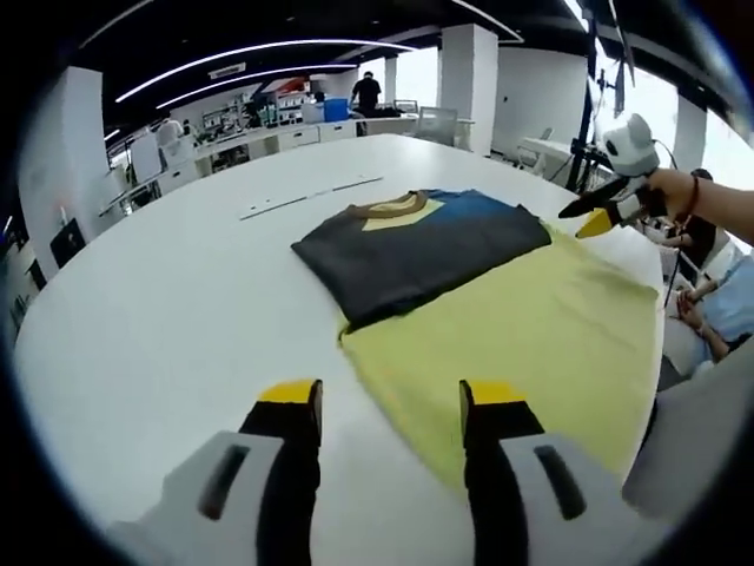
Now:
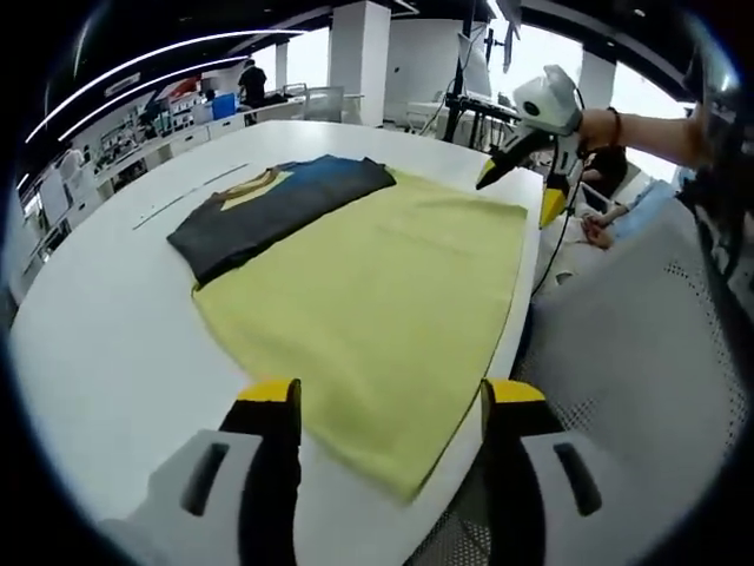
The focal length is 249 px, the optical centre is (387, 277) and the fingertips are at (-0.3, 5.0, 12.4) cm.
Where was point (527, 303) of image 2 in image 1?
[653, 398]
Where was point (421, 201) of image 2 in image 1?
[578, 270]
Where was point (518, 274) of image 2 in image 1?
[652, 367]
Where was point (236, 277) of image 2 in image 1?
[398, 327]
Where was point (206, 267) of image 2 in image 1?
[364, 308]
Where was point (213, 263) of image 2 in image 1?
[373, 306]
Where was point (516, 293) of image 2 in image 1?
[650, 387]
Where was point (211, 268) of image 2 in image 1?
[370, 311]
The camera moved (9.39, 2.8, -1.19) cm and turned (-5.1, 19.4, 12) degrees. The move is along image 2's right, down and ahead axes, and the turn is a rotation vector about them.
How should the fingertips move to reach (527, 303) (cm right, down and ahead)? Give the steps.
In image 1: (653, 398)
Lens distortion: too large to triangulate
Depth by eye ~ 20.6 cm
Right of the camera ~ 13.0 cm
Down from the camera ~ 2.5 cm
Offset = (right, down, depth) - fingertips = (13.0, 2.5, 20.6) - (-0.3, 5.0, 12.4) = (13.3, -2.5, 8.2) cm
Between the fingers? no
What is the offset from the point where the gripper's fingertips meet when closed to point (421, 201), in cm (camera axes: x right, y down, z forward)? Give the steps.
In image 1: (578, 270)
Lens distortion: too large to triangulate
Depth by eye ~ 32.6 cm
Right of the camera ~ 4.5 cm
Down from the camera ~ -10.4 cm
Offset = (right, down, depth) - fingertips = (4.5, -10.4, 32.6) - (-0.3, 5.0, 12.4) = (4.8, -15.4, 20.2) cm
Between the fingers? no
